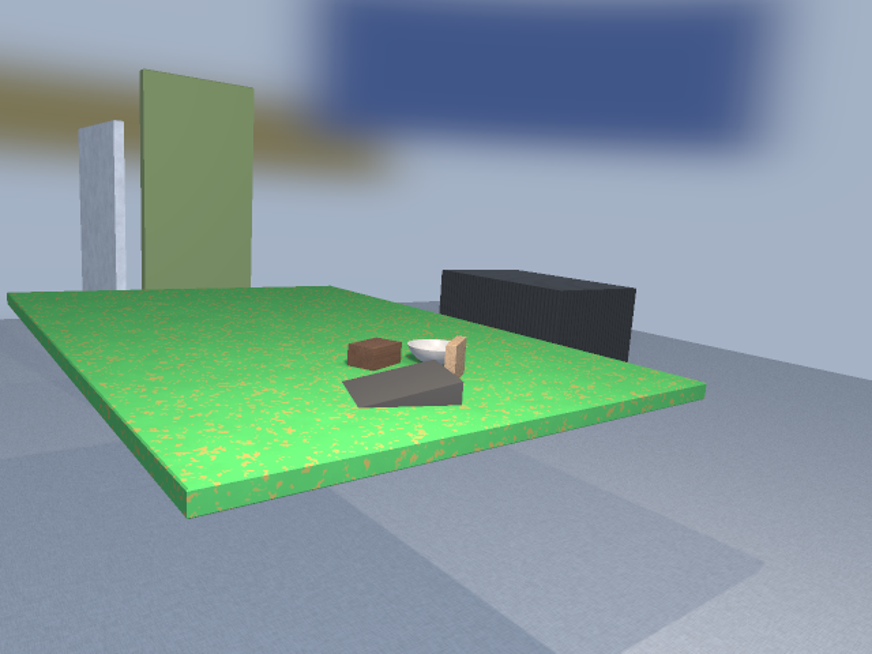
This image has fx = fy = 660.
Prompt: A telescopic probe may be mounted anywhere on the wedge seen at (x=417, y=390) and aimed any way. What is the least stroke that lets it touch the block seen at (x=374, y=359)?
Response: About 60mm

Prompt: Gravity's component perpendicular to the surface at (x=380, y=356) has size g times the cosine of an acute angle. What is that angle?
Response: About 89 deg

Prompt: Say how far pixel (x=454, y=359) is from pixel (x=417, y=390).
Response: About 125mm

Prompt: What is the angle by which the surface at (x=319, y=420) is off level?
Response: About 0 deg

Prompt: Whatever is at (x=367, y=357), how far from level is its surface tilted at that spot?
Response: About 90 deg

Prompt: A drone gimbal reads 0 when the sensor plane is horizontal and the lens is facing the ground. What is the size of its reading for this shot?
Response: About 80 deg

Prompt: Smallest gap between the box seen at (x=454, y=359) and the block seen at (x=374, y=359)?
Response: About 101mm

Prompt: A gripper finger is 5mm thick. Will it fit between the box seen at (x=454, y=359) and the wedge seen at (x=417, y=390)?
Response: Yes

